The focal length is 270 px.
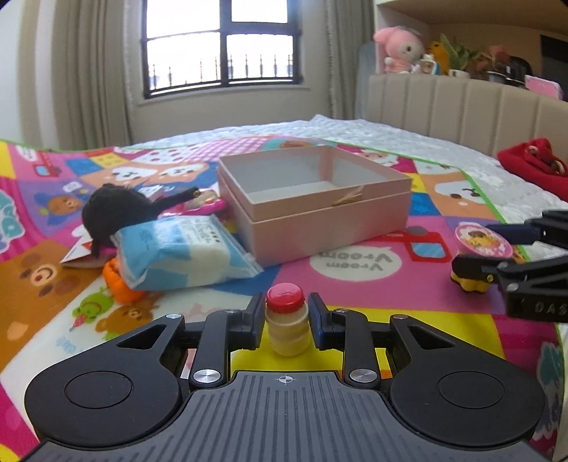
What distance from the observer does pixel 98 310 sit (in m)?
0.193

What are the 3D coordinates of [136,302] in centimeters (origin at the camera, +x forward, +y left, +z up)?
(20.4, 13.2, -6.0)

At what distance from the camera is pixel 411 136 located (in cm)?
104.8

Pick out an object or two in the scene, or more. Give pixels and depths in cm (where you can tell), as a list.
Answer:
- play mat (355, 302)
- pink box (315, 210): 24.4 cm
- small red-capped bottle (287, 325): 13.4 cm

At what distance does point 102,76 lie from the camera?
1326 mm

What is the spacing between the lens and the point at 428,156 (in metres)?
0.698

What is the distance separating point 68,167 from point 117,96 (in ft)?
4.701

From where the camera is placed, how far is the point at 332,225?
0.845 feet

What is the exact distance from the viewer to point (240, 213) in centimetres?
25.7

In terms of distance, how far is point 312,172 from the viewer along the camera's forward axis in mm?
441

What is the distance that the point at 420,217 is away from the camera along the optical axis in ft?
1.089

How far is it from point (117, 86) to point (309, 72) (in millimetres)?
1599

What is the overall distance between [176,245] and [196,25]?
2298 mm

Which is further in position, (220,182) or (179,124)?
(179,124)

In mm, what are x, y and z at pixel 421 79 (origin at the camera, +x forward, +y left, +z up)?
(1068, -708, 807)

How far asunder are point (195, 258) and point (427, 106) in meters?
1.350

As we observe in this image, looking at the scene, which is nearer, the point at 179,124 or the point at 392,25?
the point at 392,25

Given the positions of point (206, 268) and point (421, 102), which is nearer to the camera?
point (206, 268)
